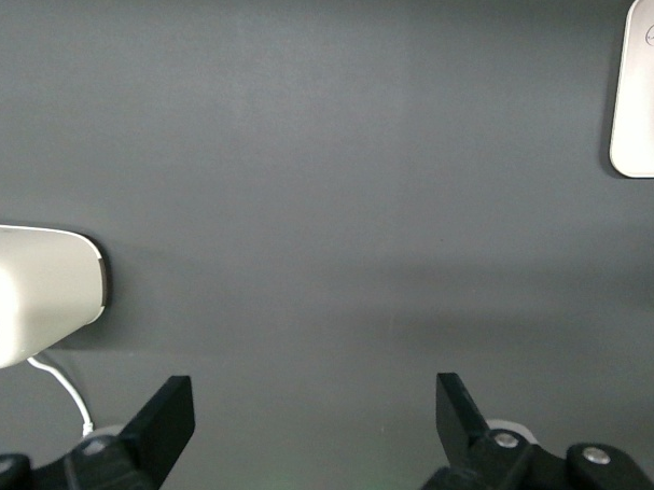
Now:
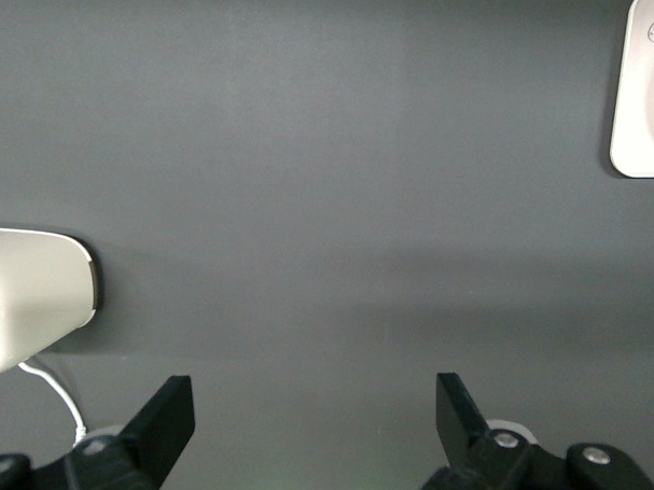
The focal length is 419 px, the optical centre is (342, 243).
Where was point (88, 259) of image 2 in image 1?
[98, 256]
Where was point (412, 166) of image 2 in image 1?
[415, 166]
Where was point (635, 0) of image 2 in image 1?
[633, 4]
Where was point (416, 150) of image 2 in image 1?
[419, 150]
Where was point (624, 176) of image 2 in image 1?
[624, 176]
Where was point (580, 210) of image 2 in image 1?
[580, 210]
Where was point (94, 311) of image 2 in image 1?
[103, 308]
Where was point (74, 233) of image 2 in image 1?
[85, 231]
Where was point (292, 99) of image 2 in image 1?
[298, 101]
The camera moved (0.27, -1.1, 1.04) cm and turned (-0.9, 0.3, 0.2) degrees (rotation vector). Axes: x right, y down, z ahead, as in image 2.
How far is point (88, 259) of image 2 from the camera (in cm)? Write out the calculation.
Match in image 1: (98, 256)
Lens distortion: small
Corrected for the turn = (98, 256) rotated by (0.9, -0.3, -0.2) degrees = (95, 250)
Parallax in y = 250 - 259 = -9 px, too small to triangulate
Depth ≈ 55.7 cm
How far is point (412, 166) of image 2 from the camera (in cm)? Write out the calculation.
Match in image 1: (415, 166)
Lens distortion: small
Corrected for the turn = (415, 166) rotated by (0.9, -0.3, -0.2) degrees = (413, 159)
Parallax in y = 159 - 166 = -7 px, too small to triangulate
Depth ≈ 53.3 cm
